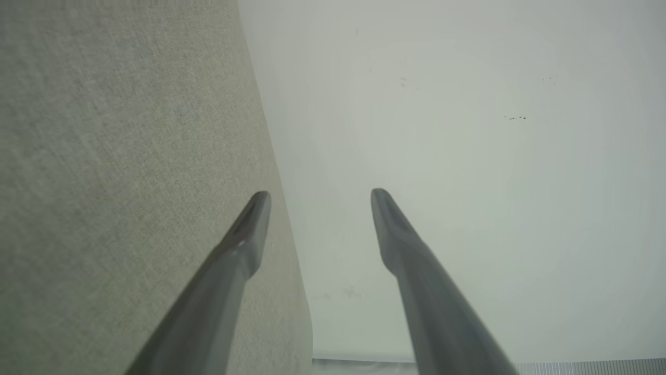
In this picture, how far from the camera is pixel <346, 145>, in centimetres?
61.1 centimetres
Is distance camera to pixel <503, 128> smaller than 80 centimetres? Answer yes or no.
Yes
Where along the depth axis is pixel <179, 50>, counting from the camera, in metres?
0.182 metres
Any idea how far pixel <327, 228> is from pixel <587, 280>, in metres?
0.870 metres
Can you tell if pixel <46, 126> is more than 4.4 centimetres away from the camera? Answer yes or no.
Yes
